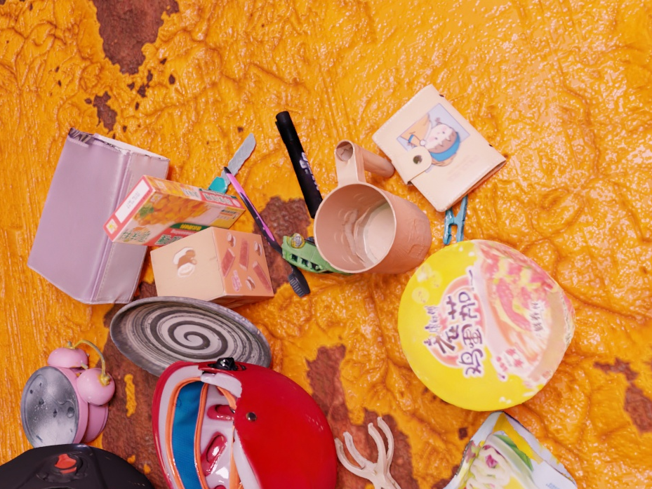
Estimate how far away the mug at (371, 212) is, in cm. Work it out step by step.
Edges: (347, 140), (347, 273)
Actual span: about 13.1 cm
Apparent span = 273 - 140 = 133 px
Focal length: about 640 px
Depth = focal length * actual span / apparent span = 640 * 13.1 / 133 = 63.0 cm
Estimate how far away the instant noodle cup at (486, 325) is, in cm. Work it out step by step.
Edges: (398, 325), (574, 325)
Actual span: about 15.4 cm
Apparent span = 574 - 398 = 176 px
Depth = focal length * actual span / apparent span = 640 * 15.4 / 176 = 56.0 cm
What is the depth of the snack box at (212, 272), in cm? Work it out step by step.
Edges: (152, 267), (268, 267)
Actual span: about 13.1 cm
Apparent span = 268 - 152 = 116 px
Depth = focal length * actual span / apparent span = 640 * 13.1 / 116 = 72.3 cm
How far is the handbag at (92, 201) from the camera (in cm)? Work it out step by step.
Edges: (122, 142), (74, 299)
Actual span: about 21.0 cm
Apparent span = sqrt((122 - 74)^2 + (299 - 142)^2) = 164 px
Depth = focal length * actual span / apparent span = 640 * 21.0 / 164 = 82.0 cm
